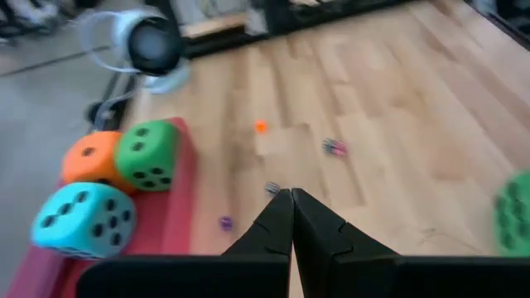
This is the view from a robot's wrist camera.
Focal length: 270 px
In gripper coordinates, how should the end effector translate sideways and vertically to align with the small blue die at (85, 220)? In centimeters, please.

left 22.1 and down 12.4

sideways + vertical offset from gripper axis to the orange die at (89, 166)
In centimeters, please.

left 25.2 and down 8.7

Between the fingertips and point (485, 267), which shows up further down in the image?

point (485, 267)

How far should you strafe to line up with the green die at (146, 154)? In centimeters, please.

left 17.1

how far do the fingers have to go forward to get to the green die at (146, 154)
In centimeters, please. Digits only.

23.3

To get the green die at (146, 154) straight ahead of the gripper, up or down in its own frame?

down

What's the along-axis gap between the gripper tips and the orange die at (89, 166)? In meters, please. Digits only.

0.234

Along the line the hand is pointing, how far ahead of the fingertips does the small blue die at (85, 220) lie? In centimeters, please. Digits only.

16.4

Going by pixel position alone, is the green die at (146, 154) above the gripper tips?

yes

